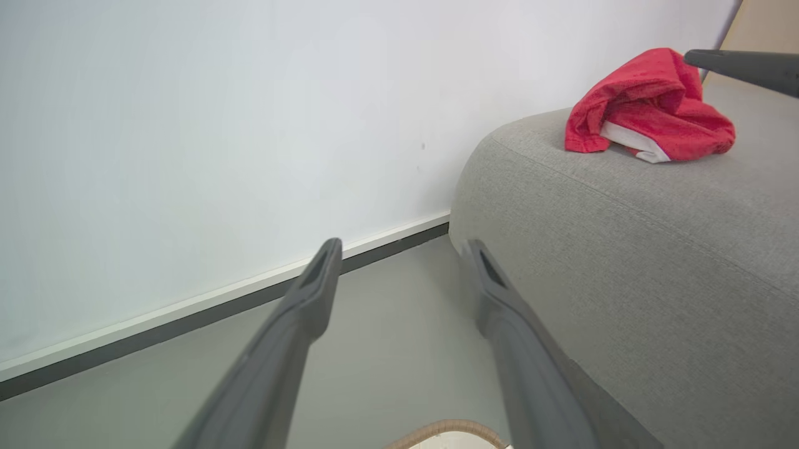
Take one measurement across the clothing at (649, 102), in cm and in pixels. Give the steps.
Real size: about 13.5 cm
Opposite edges: (649, 50), (649, 161)
Size in pixels = 161 - 50 = 111 px
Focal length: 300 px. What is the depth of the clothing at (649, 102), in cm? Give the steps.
Distance = focal length * real size / size in pixels = 300 * 13.5 / 111 = 36.5 cm
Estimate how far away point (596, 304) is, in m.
0.364
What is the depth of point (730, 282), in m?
0.268
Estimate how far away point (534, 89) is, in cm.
67.7
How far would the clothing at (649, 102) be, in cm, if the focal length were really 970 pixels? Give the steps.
Distance = focal length * real size / size in pixels = 970 * 13.5 / 111 = 118.0 cm
